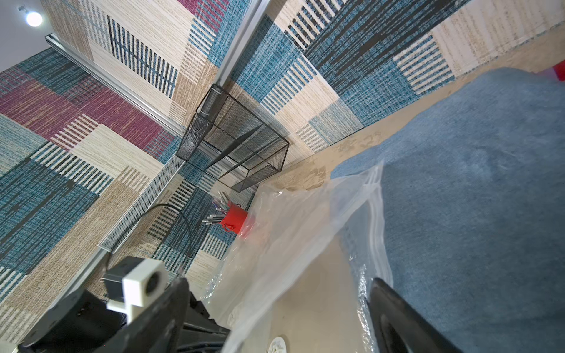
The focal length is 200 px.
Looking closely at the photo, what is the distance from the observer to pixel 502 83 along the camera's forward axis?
0.201 meters

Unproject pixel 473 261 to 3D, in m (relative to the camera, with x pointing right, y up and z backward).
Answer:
(0.150, -0.063, -0.153)

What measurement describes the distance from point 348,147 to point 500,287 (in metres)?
0.462

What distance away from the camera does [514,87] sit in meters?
0.193

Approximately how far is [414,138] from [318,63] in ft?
1.114

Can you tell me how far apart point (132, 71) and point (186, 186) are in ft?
1.479

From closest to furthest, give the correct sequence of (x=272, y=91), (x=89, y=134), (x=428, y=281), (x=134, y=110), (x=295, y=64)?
(x=428, y=281), (x=295, y=64), (x=272, y=91), (x=89, y=134), (x=134, y=110)

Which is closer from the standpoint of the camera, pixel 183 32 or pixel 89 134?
pixel 183 32

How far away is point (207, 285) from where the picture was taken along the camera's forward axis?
0.821m

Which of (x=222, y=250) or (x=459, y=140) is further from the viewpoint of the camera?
(x=222, y=250)

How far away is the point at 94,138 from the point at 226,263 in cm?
67.0

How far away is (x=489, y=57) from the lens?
1.245ft

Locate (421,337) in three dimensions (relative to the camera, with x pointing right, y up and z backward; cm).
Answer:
(4.7, -5.0, -6.5)

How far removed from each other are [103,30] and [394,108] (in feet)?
2.969

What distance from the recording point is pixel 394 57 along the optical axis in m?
0.434

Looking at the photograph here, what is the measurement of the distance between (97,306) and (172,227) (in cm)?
62.9

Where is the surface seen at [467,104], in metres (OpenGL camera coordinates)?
(0.205, 0.071, -0.215)

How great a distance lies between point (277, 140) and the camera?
2.354 ft

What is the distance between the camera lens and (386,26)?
0.398 meters

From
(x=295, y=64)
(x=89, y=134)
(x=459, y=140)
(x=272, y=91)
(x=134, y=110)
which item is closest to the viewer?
(x=459, y=140)

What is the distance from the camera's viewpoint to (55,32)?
0.714 metres

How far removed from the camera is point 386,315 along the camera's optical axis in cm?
8.6

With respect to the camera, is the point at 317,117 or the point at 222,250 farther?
the point at 222,250
